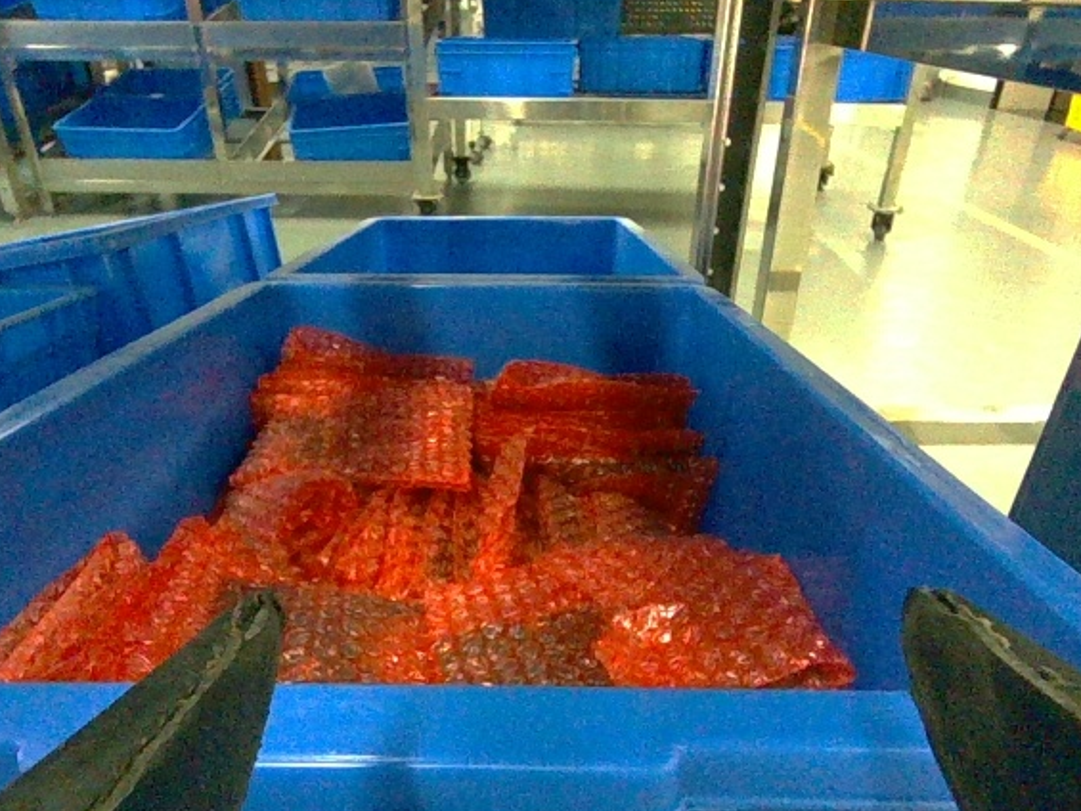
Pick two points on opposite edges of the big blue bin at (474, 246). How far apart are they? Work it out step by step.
Real size: about 34.7 cm
Opposite edges: (332, 243), (663, 250)
Apparent size = sqrt((663 - 332)^2 + (250 - 243)^2) = 331 px
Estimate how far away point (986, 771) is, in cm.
8.6
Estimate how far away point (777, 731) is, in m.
0.148
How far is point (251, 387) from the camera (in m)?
0.529
